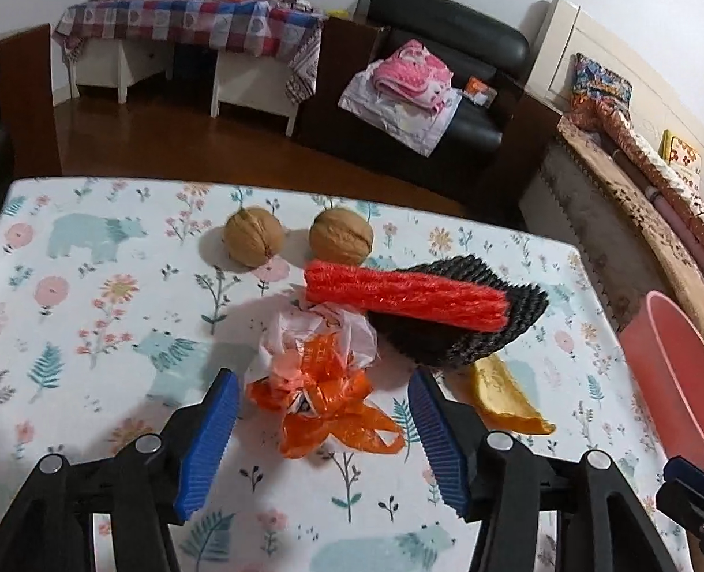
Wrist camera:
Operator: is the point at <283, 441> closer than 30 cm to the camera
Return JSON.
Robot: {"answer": true}
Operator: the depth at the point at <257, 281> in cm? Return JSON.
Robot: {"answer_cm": 19.5}
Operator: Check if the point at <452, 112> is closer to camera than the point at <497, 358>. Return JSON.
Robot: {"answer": false}
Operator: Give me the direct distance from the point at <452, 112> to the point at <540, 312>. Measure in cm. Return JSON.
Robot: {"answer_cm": 114.2}
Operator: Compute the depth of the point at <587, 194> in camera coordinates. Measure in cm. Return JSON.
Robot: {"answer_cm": 88.6}
